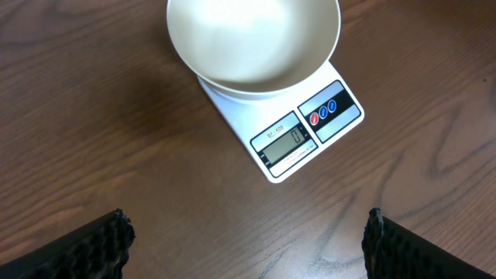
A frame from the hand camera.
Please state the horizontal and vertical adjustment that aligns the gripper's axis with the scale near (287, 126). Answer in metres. Right: 0.045 m and down: 0.048 m.
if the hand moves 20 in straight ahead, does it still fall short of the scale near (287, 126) Nope.
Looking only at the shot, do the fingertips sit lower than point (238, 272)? Nope.
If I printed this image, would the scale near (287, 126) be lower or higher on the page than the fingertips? Higher.
